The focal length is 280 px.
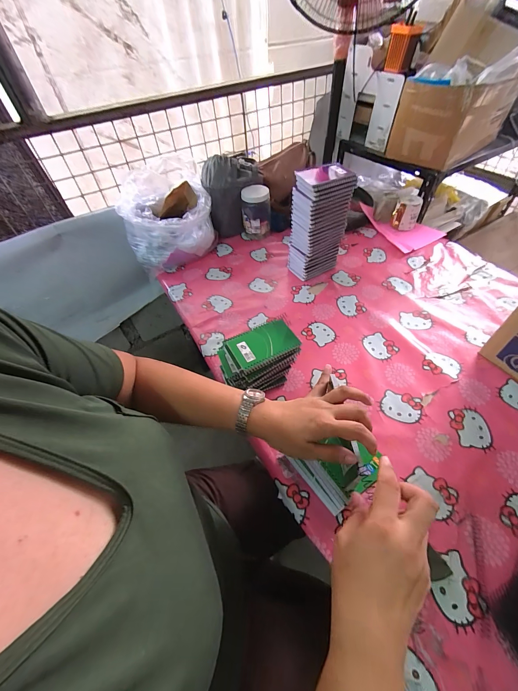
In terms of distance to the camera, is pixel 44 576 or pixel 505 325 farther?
pixel 505 325

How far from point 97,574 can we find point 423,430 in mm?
581

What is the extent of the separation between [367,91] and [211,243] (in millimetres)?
776

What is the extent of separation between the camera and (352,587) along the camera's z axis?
22.8 centimetres

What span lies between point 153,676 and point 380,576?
170mm

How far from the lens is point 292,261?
875 millimetres

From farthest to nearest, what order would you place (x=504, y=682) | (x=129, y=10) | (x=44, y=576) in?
(x=129, y=10) > (x=504, y=682) > (x=44, y=576)

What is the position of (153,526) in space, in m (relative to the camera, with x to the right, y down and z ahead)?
(-0.090, 0.154, 0.240)

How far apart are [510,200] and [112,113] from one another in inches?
71.16

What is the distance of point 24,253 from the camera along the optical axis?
838 millimetres

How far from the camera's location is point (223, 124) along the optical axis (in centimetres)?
96.8

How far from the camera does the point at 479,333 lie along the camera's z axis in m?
0.703

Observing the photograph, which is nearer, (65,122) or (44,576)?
(44,576)

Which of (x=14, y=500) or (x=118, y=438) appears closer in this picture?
(x=14, y=500)

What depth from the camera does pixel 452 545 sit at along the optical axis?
447mm

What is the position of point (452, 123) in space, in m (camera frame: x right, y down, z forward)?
(0.574, -0.659, 0.837)

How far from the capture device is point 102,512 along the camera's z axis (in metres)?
0.227

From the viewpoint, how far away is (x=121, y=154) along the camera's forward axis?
2.814 feet

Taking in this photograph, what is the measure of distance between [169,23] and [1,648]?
205.1 cm

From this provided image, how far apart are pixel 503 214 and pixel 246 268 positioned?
4.865 ft

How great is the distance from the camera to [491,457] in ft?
1.730

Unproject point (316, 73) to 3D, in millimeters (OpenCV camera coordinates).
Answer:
(207, -985, 1020)

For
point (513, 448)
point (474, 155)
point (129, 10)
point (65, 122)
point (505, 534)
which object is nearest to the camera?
point (505, 534)
